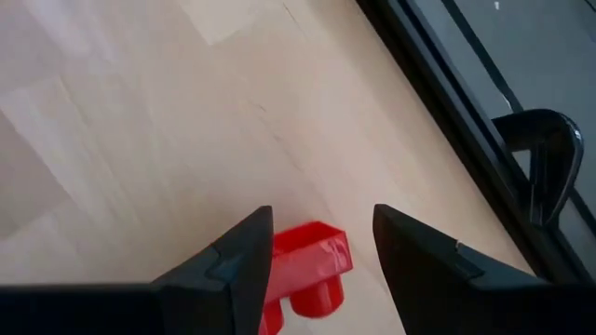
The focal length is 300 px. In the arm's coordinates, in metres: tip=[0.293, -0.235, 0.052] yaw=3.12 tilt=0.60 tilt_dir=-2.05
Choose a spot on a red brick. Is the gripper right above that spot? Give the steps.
Red brick: pixel (307, 271)
Spot straight below the gripper: (280, 219)
Error right in the image ≈ 0.005 m
Error up in the image ≈ -0.023 m
Image right, in the arm's axes = (cos(yaw), sin(yaw)) = (cos(3.12), sin(3.12)) = (-1.000, 0.022)
Image up, in the arm's axes = (-sin(yaw), cos(yaw)) = (-0.022, -1.000)
Move = error right · image right + error up · image up = 0.005 · (-1.000, 0.022) + (-0.023) · (-0.022, -1.000) = (-0.004, 0.023) m
Goal = tip + move = (0.293, -0.235) + (-0.004, 0.023) = (0.289, -0.212) m
Distance to move = √((-0.004)² + 0.023²) = 0.023 m
Lined up (within 0.02 m)? 0.023 ≥ 0.02, so no
